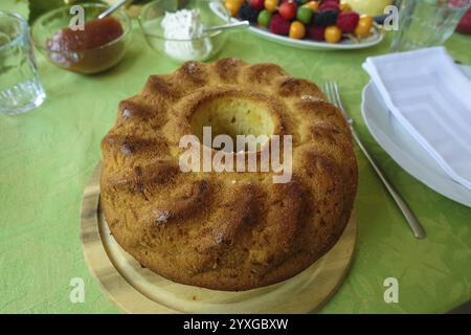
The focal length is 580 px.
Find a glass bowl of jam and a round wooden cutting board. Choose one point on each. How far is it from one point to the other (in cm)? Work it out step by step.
Glass bowl of jam: pixel (82, 38), depth ≈ 74.1 cm
Round wooden cutting board: pixel (200, 299), depth ≈ 53.3 cm
Gap in the image plane ≈ 33.1 cm
Depth gap = 74.1 − 53.3 = 20.8 cm
Distance = √(gap in the image plane² + depth gap²) = √(33.1² + 20.8²) = 39.1 cm
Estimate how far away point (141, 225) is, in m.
0.514
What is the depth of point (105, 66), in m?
0.767
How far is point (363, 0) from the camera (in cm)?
91.5
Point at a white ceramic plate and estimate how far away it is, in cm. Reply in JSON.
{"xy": [319, 45], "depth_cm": 80.0}
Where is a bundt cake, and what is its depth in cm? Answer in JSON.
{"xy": [226, 201], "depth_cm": 51.6}
